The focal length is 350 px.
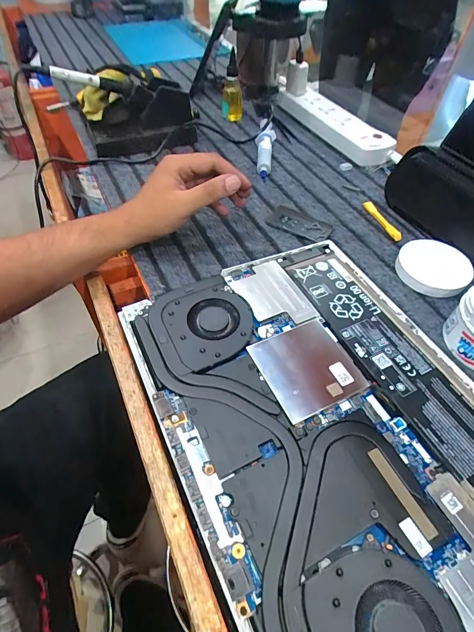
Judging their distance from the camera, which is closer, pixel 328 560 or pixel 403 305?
pixel 328 560

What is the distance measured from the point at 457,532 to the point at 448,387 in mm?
111

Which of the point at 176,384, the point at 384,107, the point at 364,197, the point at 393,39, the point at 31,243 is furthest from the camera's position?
the point at 384,107

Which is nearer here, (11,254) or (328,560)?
(328,560)

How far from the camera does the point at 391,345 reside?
31.8 centimetres

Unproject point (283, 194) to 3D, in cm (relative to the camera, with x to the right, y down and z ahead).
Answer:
(6.6, -17.4, 50.2)

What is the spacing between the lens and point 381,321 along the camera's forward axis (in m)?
0.335

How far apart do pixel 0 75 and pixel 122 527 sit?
2007mm

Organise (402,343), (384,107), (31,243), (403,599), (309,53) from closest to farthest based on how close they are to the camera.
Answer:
1. (403,599)
2. (402,343)
3. (31,243)
4. (384,107)
5. (309,53)

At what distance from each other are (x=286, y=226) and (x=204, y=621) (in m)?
0.396

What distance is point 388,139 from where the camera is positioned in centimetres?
54.6

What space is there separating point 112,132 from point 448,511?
63.9cm

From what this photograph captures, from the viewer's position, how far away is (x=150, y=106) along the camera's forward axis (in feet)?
1.756

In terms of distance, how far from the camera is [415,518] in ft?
0.757

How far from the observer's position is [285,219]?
46.4 cm

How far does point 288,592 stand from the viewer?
0.676 feet

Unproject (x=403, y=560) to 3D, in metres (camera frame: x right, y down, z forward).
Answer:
(0.103, 0.152, 0.218)

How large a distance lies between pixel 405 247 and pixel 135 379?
1.110 ft

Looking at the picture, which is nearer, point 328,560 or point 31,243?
point 328,560

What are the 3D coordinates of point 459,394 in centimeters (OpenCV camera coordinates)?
(18.5, 6.6, 29.2)

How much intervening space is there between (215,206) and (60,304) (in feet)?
3.414

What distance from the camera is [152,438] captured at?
0.941 feet

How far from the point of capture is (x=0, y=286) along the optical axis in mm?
343
